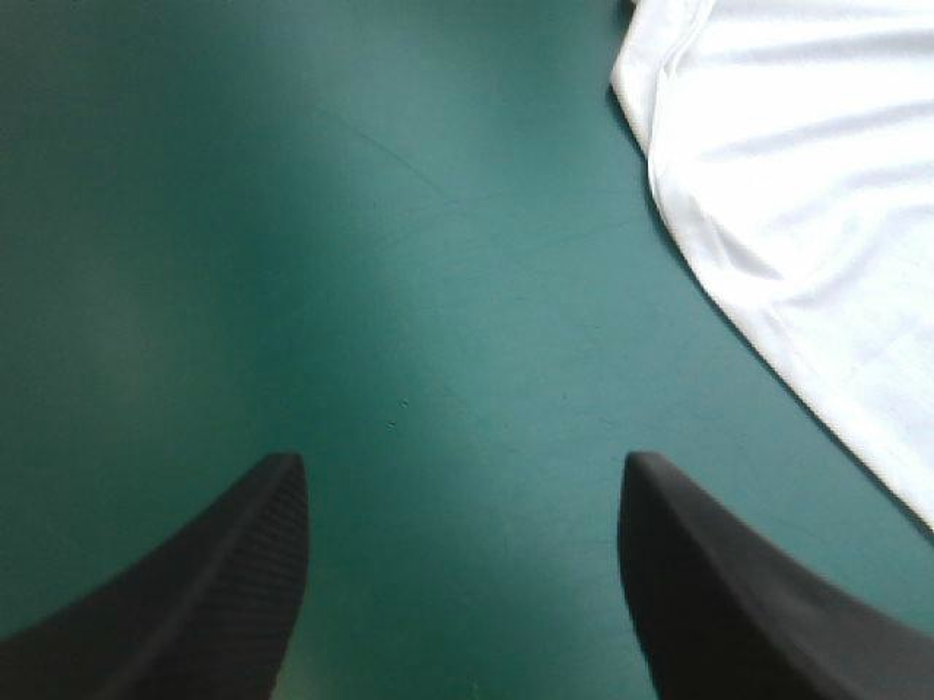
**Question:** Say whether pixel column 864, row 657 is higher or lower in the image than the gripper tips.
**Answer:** Lower.

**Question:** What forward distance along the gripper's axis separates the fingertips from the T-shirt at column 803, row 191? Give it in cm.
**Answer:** 31.7 centimetres.

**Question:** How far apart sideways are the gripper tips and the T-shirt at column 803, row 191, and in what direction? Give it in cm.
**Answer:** 20.0 centimetres to the right.

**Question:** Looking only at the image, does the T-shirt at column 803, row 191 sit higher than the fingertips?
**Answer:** Yes.

